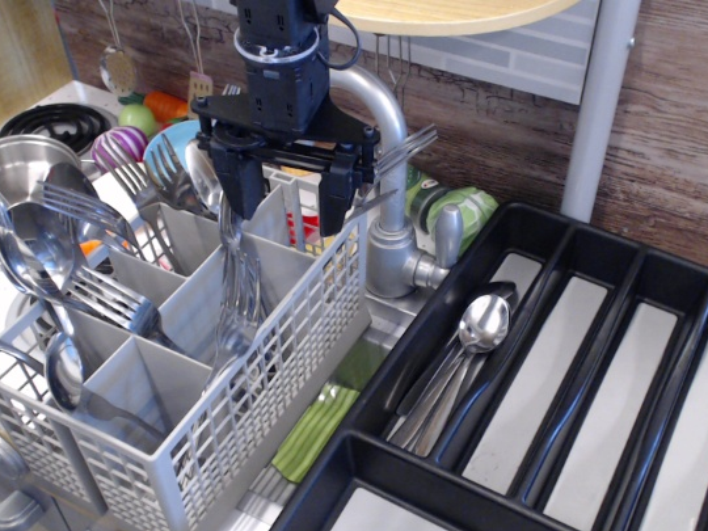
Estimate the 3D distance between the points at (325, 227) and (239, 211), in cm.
5.2
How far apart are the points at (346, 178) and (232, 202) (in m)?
0.075
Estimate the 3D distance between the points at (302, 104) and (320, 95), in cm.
2.8
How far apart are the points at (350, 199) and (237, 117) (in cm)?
7.9
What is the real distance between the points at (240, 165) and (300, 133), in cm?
4.8
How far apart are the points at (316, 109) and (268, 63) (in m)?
0.052
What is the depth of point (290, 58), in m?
0.366
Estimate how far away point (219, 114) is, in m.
0.412
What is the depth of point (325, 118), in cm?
41.2
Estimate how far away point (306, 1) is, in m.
0.361
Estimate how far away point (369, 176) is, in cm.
41.7
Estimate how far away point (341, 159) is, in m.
0.412
